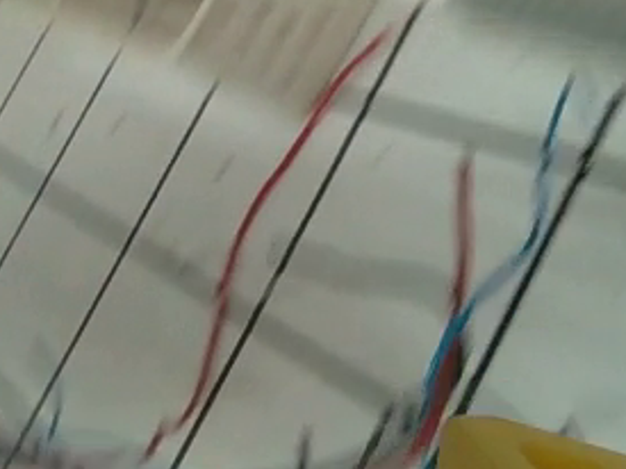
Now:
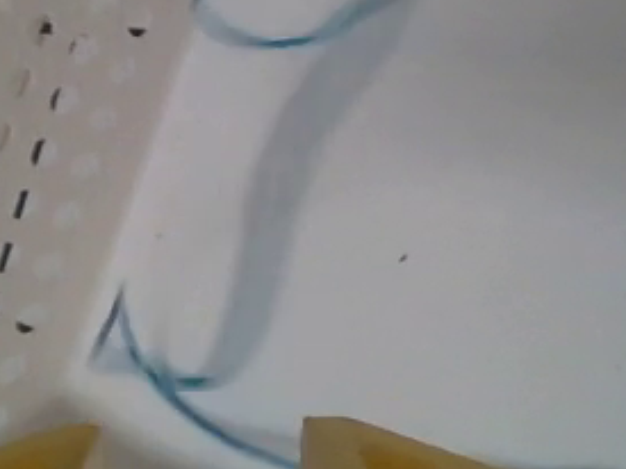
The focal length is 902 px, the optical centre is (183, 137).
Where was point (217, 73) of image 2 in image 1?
out of view
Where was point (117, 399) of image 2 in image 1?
out of view
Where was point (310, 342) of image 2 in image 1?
out of view
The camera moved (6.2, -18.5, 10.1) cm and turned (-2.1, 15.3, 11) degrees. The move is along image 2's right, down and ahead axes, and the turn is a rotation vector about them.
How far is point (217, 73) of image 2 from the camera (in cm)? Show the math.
Match in image 1: out of view, so can't triangulate
Depth by eye ≈ 26.2 cm
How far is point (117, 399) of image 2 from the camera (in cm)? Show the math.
Match in image 1: out of view, so can't triangulate
Depth by eye ≈ 24.9 cm
